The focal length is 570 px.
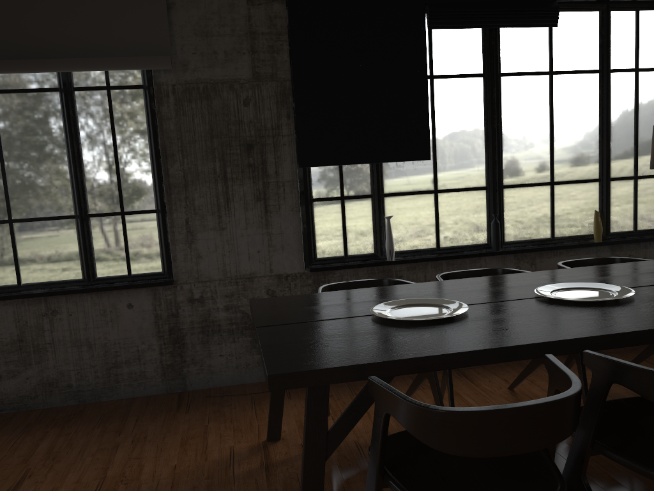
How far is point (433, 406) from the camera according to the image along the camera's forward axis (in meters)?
1.84

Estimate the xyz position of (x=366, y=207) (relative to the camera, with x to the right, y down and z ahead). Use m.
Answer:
(0.36, -0.52, 5.20)

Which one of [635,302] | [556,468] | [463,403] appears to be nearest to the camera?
[556,468]

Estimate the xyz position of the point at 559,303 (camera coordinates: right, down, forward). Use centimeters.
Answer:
(126, 22, 308)

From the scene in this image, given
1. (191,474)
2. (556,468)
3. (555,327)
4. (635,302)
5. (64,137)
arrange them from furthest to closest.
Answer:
(64,137) → (191,474) → (635,302) → (555,327) → (556,468)

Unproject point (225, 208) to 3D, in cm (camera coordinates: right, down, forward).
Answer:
(-87, -47, 488)

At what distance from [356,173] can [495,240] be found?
4.81ft

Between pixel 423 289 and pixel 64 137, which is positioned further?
pixel 64 137

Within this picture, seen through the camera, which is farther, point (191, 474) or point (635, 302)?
point (191, 474)

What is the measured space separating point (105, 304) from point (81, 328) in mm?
283

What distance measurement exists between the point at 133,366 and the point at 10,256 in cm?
136

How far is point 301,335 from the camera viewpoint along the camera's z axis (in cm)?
278

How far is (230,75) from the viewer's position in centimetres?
475

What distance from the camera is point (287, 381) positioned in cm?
223

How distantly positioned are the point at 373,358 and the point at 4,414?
385 centimetres

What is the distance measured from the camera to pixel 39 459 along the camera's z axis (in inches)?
152

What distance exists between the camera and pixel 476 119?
5285 mm

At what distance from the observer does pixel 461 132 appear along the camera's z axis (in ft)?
17.3

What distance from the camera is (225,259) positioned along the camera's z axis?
4930 millimetres

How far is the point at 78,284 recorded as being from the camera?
481 centimetres

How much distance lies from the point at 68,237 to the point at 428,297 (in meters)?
3.12

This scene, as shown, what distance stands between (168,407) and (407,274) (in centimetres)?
239

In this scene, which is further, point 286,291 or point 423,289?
point 286,291
